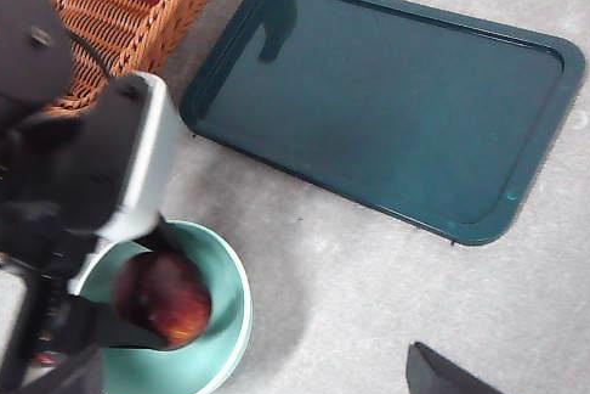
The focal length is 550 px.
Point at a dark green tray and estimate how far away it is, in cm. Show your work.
Pixel: (419, 111)
Edge pixels: (227, 27), (544, 153)
Span in pixels = √((544 − 227)² + (153 − 27)²) = 341 px
Real span ≈ 26.8 cm
Depth = focal length × real span ÷ span in pixels = 550 × 26.8 ÷ 341 = 43.2 cm
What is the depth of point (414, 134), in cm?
38.8
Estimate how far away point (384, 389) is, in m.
0.336
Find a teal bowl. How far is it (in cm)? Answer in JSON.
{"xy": [146, 381], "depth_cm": 34.0}
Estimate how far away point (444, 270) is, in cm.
35.2
